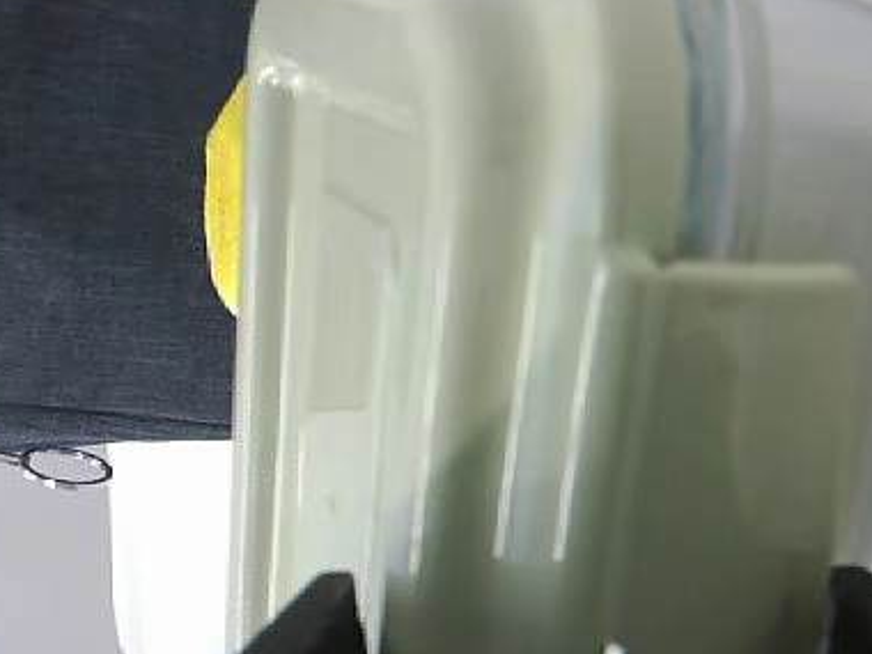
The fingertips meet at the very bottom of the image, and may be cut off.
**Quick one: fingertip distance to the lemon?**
approx. 0.177 m

